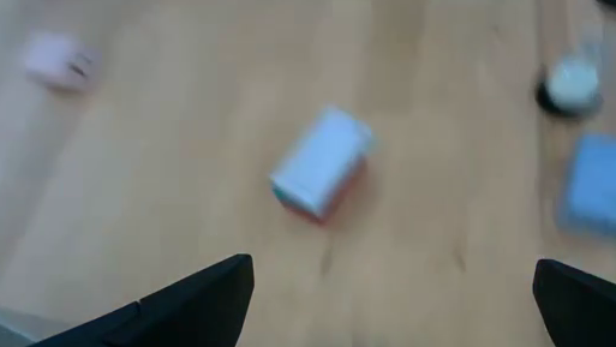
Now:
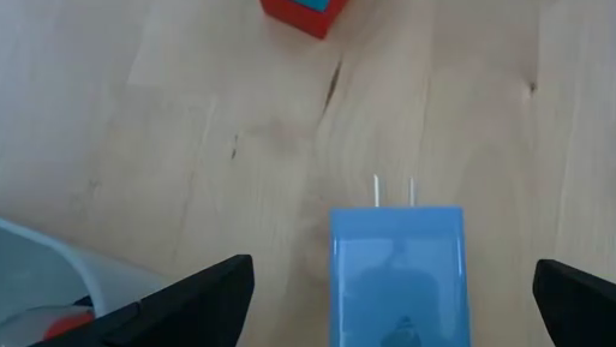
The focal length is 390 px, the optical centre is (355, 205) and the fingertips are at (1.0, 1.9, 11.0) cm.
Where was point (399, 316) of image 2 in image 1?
out of view
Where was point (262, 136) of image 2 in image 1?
[278, 298]
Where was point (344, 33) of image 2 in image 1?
[334, 222]
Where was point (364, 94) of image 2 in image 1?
[346, 267]
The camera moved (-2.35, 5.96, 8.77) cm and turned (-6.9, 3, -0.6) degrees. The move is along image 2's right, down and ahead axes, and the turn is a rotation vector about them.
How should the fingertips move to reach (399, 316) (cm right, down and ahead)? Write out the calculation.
Match in image 1: out of view, so can't triangulate
Depth ≈ 12.2 cm
Right of the camera = (x − centre x) × depth ÷ focal length = (399 − 355) × 12.2 ÷ 390 = 1.4 cm
Down from the camera = (y − centre y) × depth ÷ focal length = (316 − 205) × 12.2 ÷ 390 = 3.5 cm
From the fingertips = (right, down, depth) − fingertips = (1.4, 3.5, 12.2) − (1.0, 1.9, 11.0) = (0.4, 1.6, 1.2) cm
Between the fingers? no
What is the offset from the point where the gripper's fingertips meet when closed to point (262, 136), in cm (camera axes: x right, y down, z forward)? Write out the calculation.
Match in image 1: (278, 298)
Lens distortion: small
Without the rotation = (278, 298) rotated by (6.9, -3, 0.6) degrees = (258, 249)
Disparity in y = 249 − 136 = 113 px
Pixels from centre = 249 − 205 = 44 px
Depth = (focal length × move down − pixels from centre × move ahead) ÷ disparity = (390 × 5.96 − 44 × 8.77) ÷ 113 = (2324.4 − 385.88) ÷ 113 = 1938.52 ÷ 113 = 17.2 cm
Right of the camera = (x − centre x) × depth ÷ focal length = (262 − 355) × 17.2 ÷ 390 = -4.1 cm
Down from the camera = (y − centre y) × depth ÷ focal length = (136 − 205) × 17.2 ÷ 390 = -3.0 cm
From the fingertips = (right, down, depth) − fingertips = (-4.1, -3.0, 17.2) − (1.0, 1.9, 11.0) = (-5.1, -4.9, 6.2) cm
Between the fingers? no
